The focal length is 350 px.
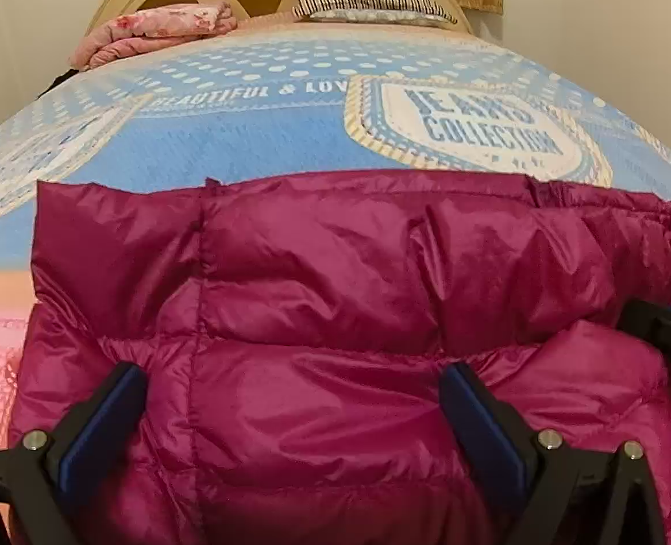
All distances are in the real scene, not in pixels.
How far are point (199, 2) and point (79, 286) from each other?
166.3 centimetres

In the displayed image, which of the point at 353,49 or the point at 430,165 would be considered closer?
the point at 430,165

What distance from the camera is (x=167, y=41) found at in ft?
2.743

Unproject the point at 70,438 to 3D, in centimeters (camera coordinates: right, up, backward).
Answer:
(-5.9, -4.0, -5.7)

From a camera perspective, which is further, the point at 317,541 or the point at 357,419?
the point at 357,419

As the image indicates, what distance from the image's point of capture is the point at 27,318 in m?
0.153

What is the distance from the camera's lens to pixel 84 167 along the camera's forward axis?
0.916 feet

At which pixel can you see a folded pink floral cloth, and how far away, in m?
(162, 29), 0.814 m

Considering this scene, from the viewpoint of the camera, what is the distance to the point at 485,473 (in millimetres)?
76

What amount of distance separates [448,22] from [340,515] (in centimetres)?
146.8

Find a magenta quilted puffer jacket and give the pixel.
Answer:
[329,273]

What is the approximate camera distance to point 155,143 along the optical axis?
0.304 meters

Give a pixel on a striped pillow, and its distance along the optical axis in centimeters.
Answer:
[369,1], 102.0 centimeters

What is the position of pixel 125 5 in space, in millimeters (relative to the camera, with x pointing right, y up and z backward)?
(-924, 1251, -1055)

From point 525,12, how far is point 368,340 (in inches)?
81.80

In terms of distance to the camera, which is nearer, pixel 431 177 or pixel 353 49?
pixel 431 177

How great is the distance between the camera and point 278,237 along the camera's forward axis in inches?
4.48

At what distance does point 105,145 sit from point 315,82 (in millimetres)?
290

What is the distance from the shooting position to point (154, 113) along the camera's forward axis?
37.3cm

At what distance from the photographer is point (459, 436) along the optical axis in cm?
9.3
